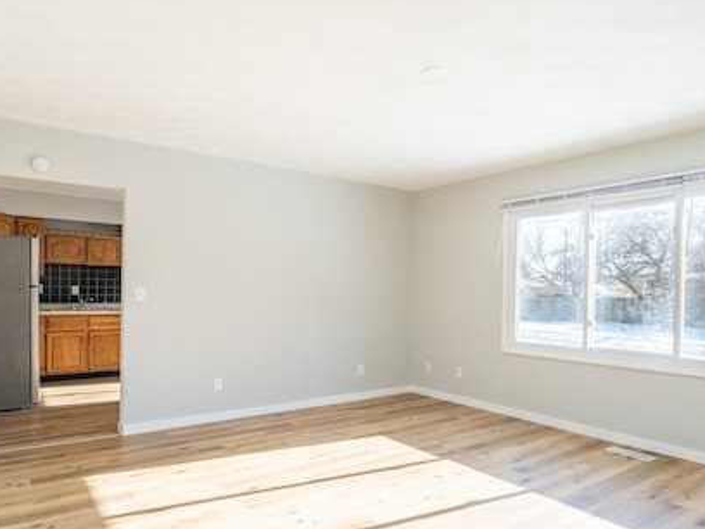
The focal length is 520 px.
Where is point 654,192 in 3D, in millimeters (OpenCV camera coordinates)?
(2453, -577, 4057)

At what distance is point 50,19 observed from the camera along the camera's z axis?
268cm

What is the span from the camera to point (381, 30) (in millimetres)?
2597

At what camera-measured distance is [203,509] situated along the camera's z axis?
2.99 meters

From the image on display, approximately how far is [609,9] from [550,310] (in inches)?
124

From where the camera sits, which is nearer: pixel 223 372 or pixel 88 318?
pixel 223 372

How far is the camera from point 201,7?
2.49 metres

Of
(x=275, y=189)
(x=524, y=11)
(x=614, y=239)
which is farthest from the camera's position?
(x=275, y=189)

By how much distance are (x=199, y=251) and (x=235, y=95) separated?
1.88 m

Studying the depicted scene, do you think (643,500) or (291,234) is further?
(291,234)

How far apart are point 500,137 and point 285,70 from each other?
194 cm

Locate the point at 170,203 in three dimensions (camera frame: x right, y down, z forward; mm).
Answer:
(-1629, -539, 4863)

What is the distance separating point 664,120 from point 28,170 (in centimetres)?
480

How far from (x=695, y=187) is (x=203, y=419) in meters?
4.64

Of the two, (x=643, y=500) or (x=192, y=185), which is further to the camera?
(x=192, y=185)

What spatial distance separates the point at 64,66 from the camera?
126 inches

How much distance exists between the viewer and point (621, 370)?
4.18 metres

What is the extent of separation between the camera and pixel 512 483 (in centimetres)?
329

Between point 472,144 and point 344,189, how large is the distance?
6.13ft

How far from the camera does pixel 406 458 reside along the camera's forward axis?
12.5 ft

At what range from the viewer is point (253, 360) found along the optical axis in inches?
206

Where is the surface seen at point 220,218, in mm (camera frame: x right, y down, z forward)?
(-1249, -424, 5112)

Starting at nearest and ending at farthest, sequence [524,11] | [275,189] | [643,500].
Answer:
[524,11] → [643,500] → [275,189]
